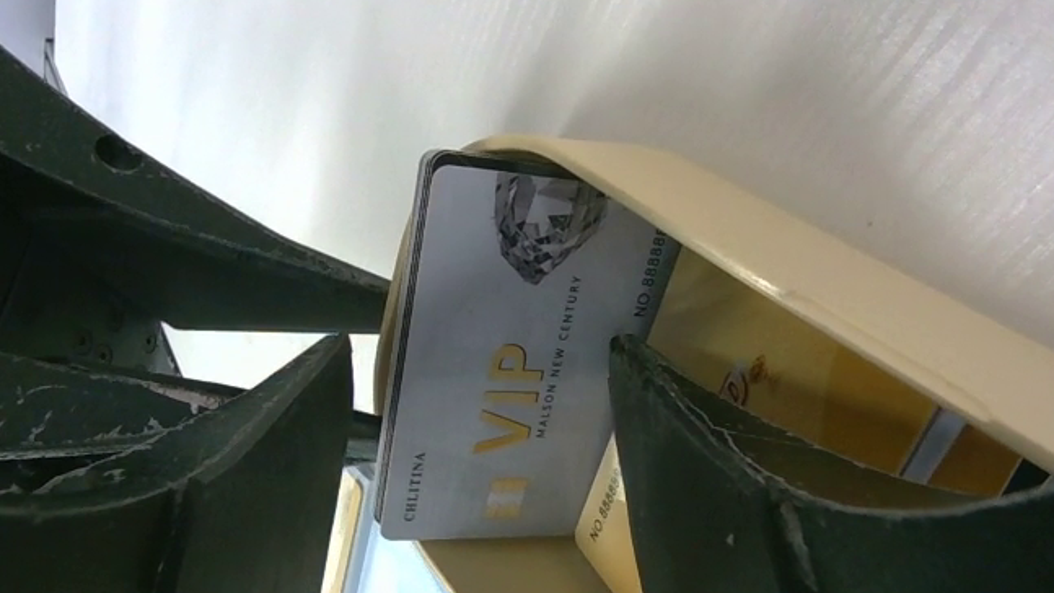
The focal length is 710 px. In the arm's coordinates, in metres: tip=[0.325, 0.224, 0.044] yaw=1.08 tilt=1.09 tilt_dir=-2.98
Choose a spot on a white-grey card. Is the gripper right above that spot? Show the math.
White-grey card: pixel (538, 264)
Going straight down, the gripper lands at: (477, 347)
Offset right in the picture ≈ 0.015 m
Offset up in the picture ≈ 0.018 m
Picture right, in the arm's axes = (cos(yaw), sin(yaw)) = (cos(1.08), sin(1.08)) = (0.471, 0.882)
Picture up, in the arm's axes = (-sin(yaw), cos(yaw)) = (-0.882, 0.471)
Move = offset right · picture right + offset up · picture up = 0.015 · (0.471, 0.882) + 0.018 · (-0.882, 0.471) = (-0.009, 0.022) m
Goal = tip + move = (0.325, 0.224) + (-0.009, 0.022) = (0.316, 0.246) m
Distance to move = √((-0.009)² + 0.022²) = 0.024 m
Lined up (within 0.02 m)? 0.024 ≥ 0.02, so no
